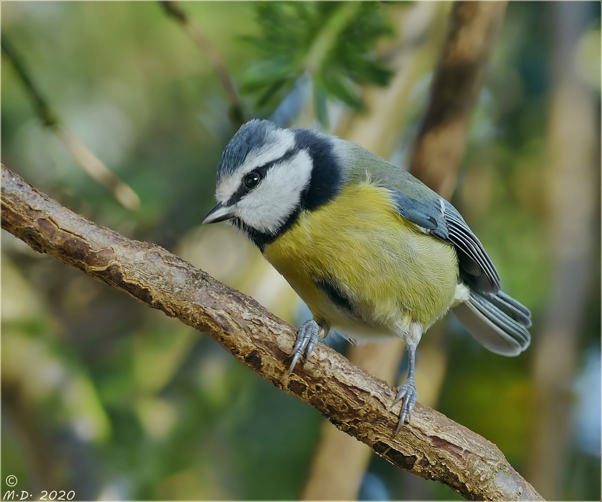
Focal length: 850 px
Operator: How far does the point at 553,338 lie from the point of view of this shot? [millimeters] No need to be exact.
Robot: 332
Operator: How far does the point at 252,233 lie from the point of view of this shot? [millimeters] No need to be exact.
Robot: 237
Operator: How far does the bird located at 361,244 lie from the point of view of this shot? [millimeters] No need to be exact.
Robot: 230
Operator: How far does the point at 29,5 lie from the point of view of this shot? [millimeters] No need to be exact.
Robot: 313
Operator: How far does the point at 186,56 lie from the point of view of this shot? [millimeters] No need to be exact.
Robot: 335
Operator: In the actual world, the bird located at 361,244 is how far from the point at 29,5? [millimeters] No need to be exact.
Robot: 169
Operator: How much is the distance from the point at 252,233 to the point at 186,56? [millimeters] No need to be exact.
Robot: 125
